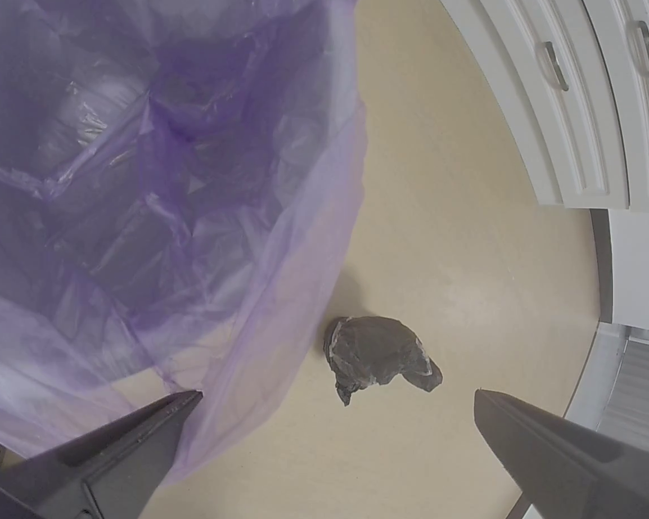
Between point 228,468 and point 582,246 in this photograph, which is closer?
point 228,468

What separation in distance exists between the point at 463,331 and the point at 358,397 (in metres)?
0.283

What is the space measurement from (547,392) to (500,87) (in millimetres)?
1272

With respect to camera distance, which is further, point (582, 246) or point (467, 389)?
point (582, 246)

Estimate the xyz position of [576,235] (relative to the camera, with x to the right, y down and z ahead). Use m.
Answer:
(1.053, -0.096, 0.976)

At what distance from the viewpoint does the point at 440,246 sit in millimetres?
505

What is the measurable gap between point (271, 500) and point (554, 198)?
950mm

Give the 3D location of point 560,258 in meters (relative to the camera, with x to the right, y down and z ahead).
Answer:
(0.861, 0.000, 0.880)

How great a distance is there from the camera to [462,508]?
79.9 centimetres

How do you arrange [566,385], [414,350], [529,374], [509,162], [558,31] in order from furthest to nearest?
1. [566,385]
2. [529,374]
3. [509,162]
4. [558,31]
5. [414,350]

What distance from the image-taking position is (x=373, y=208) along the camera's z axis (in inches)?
16.49

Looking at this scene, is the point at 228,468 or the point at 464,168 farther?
the point at 464,168

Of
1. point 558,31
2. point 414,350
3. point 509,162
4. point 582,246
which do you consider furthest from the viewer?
point 582,246

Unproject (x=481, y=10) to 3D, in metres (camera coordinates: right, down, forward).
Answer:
(0.307, -0.491, 0.417)

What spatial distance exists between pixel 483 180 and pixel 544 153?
8.82 inches

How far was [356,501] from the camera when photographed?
1.626 feet

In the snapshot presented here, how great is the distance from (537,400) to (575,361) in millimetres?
612

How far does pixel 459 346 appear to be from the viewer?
57.9cm

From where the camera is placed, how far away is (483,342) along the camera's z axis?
2.077ft

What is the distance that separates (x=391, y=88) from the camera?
41.3cm

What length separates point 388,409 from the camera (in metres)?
0.495

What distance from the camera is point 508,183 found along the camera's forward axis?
24.24 inches

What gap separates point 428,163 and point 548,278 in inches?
28.12
